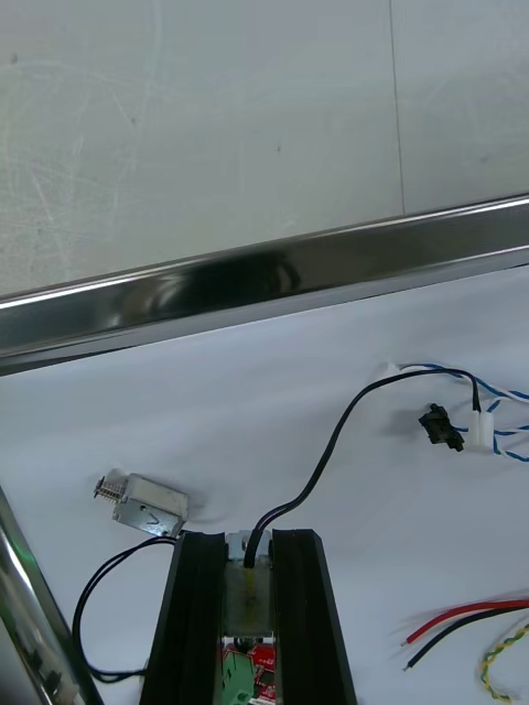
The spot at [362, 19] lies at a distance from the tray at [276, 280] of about 7 cm.
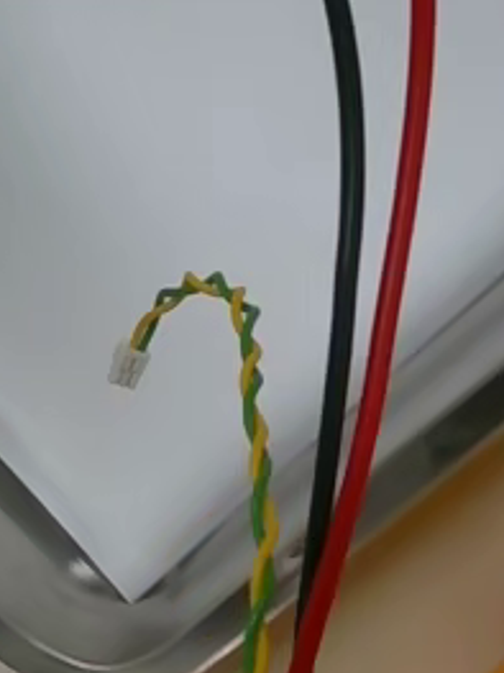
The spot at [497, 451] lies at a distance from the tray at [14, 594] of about 12 cm.
